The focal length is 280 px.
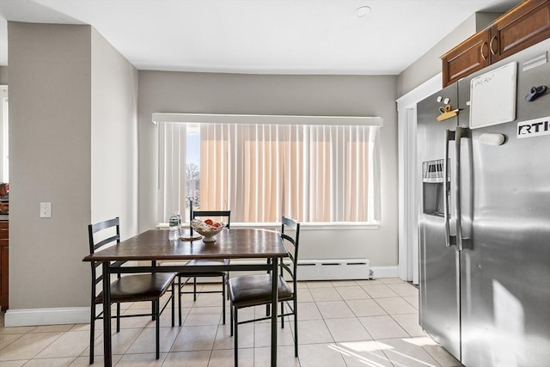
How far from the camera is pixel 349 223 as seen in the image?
3633 mm

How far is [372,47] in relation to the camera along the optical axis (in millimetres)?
2961

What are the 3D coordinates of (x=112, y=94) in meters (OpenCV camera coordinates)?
(-1.72, -0.94, 2.92)

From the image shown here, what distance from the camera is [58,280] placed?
2523mm

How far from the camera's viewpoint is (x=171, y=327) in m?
2.43

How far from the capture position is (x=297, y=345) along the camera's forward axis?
2088 mm

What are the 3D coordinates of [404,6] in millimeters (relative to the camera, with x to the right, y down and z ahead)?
(1058, -1448, 2264)

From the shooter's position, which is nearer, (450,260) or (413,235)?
(450,260)

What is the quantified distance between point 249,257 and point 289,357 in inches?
34.6

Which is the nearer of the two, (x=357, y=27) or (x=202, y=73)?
(x=357, y=27)

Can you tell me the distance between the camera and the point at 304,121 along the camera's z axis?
3.55m

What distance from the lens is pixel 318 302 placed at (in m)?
2.95

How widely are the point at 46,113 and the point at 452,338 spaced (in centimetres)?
376

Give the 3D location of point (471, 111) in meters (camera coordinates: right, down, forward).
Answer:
(1.23, -0.45, 1.74)

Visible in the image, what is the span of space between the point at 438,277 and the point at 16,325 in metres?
3.58

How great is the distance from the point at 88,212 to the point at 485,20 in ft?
12.7

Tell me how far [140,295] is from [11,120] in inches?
79.2

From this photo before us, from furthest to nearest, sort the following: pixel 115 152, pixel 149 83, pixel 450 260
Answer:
1. pixel 149 83
2. pixel 115 152
3. pixel 450 260

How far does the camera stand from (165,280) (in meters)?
2.17

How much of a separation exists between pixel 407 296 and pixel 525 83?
246 cm

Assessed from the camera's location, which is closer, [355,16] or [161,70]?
[355,16]

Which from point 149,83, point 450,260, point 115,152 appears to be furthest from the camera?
point 149,83

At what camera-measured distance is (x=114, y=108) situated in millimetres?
2967
